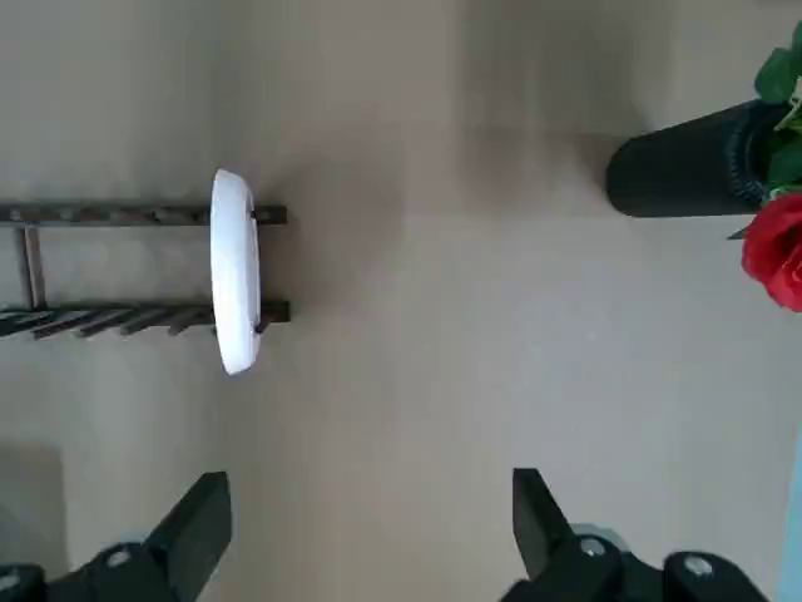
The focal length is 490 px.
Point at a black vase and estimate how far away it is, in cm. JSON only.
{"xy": [694, 168], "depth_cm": 42.7}
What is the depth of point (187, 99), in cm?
50.5
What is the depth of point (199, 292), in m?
0.537
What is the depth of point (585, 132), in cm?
56.0
